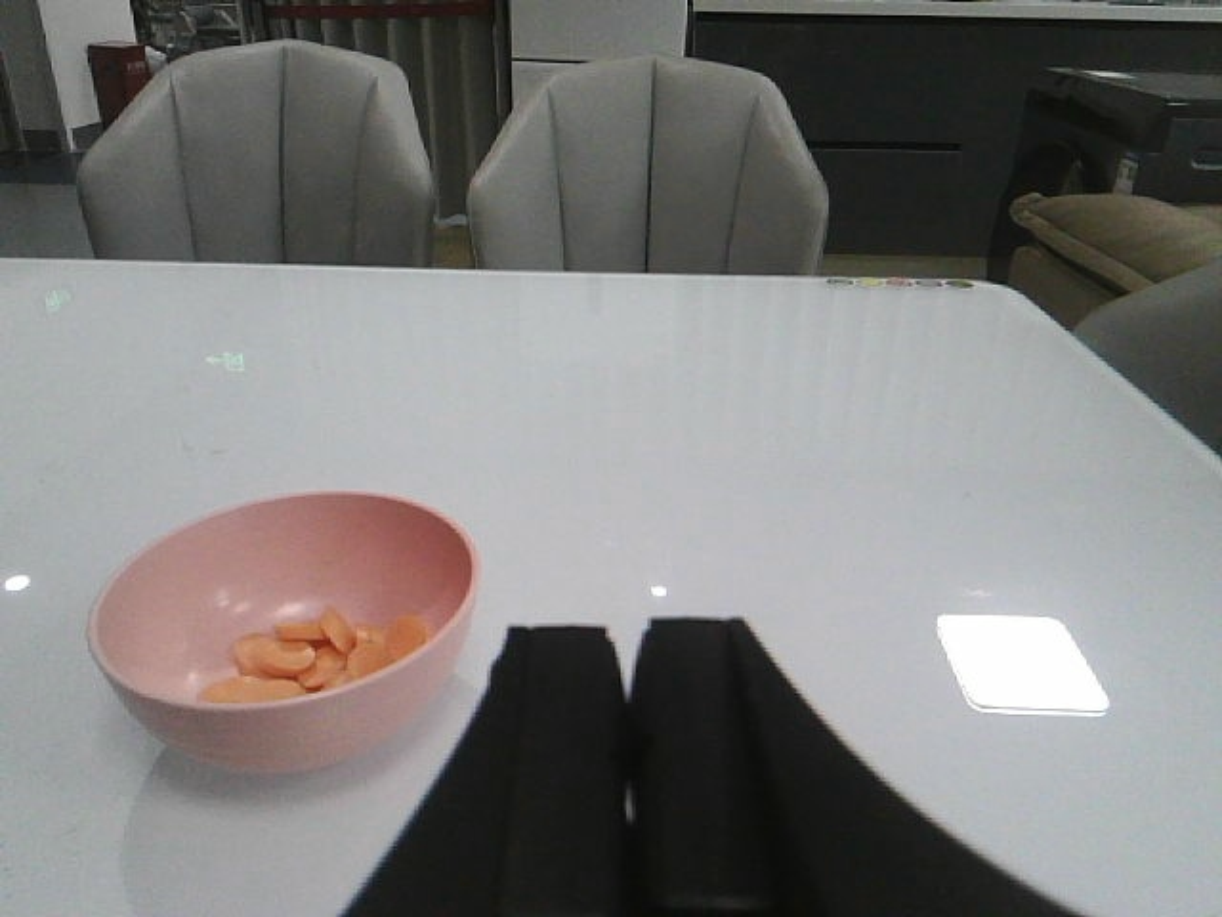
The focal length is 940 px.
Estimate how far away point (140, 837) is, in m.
0.314
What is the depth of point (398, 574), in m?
0.399
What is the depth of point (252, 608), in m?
0.389
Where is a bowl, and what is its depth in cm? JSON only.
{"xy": [260, 564], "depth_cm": 39.4}
